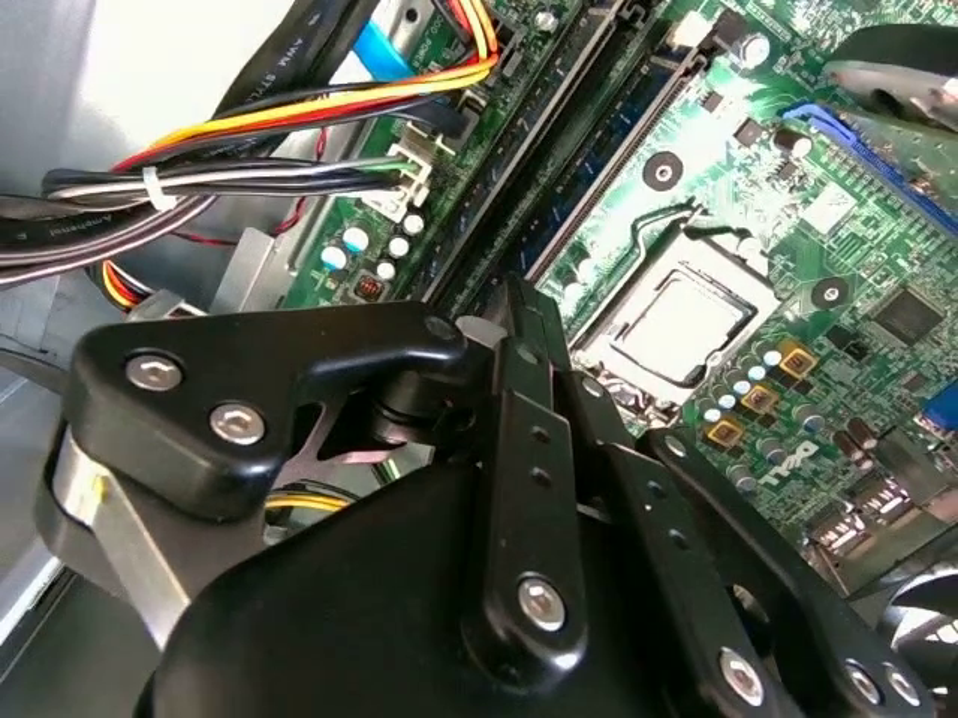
What's the grasp width for the processor socket (meters)? Just the number. 0.055
What's the straight distance from the processor socket located at (690, 302) over to the motherboard located at (737, 232) (meters)? Just the number. 0.026
